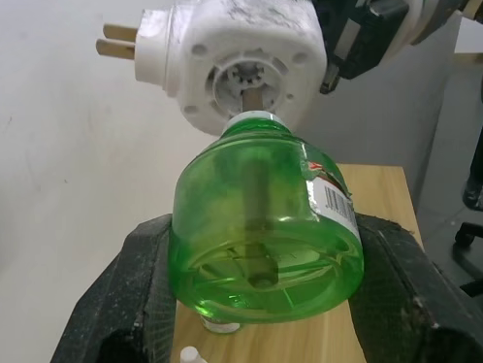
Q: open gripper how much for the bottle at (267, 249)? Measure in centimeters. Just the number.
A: 3.9
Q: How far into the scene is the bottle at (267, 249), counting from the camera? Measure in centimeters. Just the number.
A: 7.5
